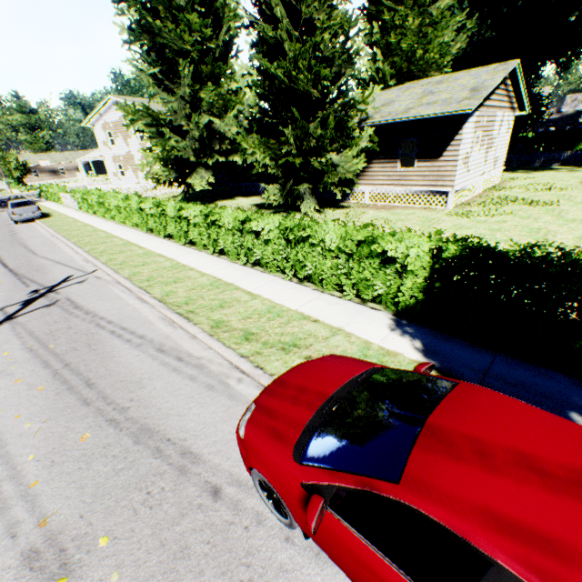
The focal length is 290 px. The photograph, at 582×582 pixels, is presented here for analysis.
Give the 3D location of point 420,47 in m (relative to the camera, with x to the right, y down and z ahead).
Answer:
(8.18, -15.36, 18.38)

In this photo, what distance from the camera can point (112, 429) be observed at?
450 cm

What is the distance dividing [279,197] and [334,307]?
37.2 ft

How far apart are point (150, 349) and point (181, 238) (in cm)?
781

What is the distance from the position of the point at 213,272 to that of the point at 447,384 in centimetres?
830

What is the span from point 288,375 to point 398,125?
1651 centimetres

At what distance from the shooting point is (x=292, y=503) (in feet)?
8.76

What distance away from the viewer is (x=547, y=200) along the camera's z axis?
50.4 ft

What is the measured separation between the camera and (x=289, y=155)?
50.8 ft

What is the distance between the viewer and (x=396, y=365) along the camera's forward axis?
512 centimetres

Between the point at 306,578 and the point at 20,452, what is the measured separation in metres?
4.40

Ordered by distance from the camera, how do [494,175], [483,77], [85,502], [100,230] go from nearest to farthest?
[85,502] → [483,77] → [100,230] → [494,175]

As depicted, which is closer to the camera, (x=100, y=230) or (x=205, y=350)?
(x=205, y=350)

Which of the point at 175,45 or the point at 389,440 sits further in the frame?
the point at 175,45

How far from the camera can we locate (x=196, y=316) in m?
7.26

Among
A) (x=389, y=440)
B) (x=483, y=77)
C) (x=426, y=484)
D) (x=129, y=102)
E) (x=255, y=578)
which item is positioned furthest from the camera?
(x=129, y=102)

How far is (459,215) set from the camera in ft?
46.3

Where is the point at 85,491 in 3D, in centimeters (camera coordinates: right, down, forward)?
(-261, 254, 368)

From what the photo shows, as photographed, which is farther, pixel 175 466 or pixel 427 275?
pixel 427 275

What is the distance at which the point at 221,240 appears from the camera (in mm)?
10820

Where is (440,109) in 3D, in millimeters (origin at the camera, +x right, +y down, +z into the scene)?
(6876, -8338, 13375)

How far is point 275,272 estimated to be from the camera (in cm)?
920

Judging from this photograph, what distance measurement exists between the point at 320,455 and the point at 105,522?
2772 mm
